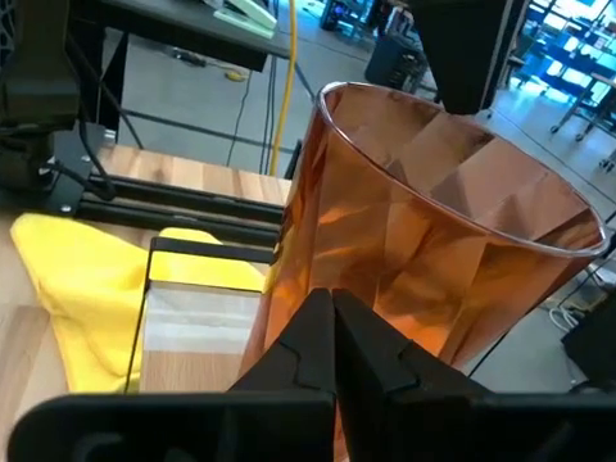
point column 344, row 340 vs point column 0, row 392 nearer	Point column 344, row 340
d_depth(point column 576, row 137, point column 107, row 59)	395.9cm
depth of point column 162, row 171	59.2cm
